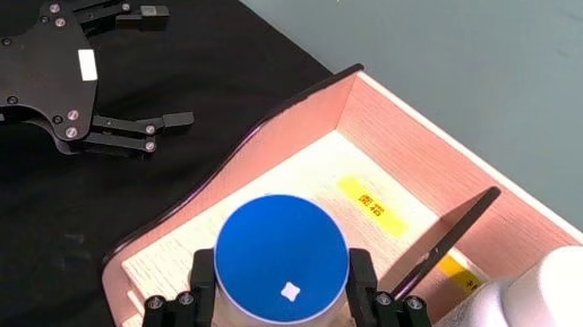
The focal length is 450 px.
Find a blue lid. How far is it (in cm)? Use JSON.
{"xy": [280, 256], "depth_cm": 15.2}
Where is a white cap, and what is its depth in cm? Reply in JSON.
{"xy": [564, 307], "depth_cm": 13.4}
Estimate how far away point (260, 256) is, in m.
0.151
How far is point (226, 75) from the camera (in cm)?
47.5
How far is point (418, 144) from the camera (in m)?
0.270
